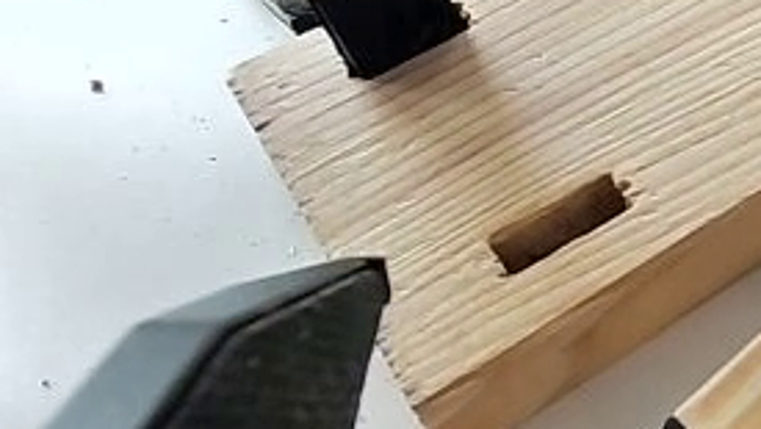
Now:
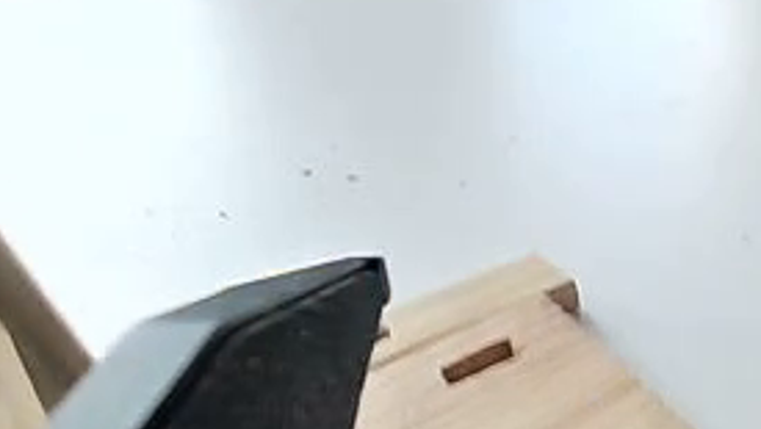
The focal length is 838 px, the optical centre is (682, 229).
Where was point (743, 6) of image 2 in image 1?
out of view
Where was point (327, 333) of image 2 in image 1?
on the gripper
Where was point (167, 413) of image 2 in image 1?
on the gripper
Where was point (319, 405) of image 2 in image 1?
on the gripper
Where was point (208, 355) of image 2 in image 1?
on the gripper
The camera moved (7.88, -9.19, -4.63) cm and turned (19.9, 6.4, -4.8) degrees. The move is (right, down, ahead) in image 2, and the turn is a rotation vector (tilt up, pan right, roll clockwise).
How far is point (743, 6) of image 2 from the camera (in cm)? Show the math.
Same point in image 1: out of view, so can't triangulate
Estimated depth ≈ 85.4 cm
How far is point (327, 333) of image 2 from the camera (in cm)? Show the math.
Same point in image 1: it moves with the camera, so can't triangulate
Estimated depth ≈ 8.7 cm
